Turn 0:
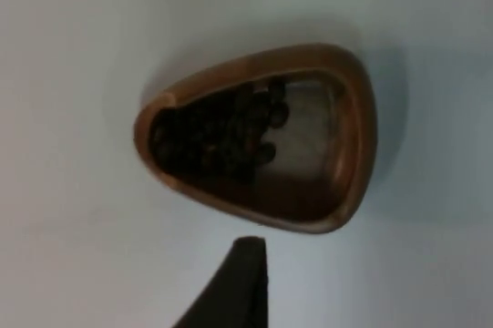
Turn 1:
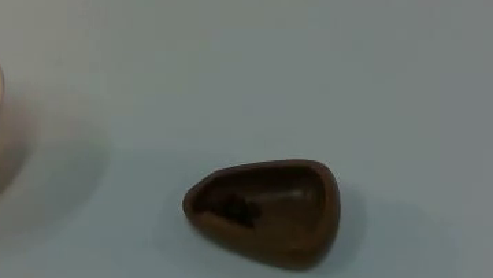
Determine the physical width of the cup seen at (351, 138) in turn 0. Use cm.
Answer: Roughly 6.8 centimetres.
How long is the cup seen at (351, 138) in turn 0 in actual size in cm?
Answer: I make the cup seen at (351, 138) in turn 0 about 9.6 centimetres.
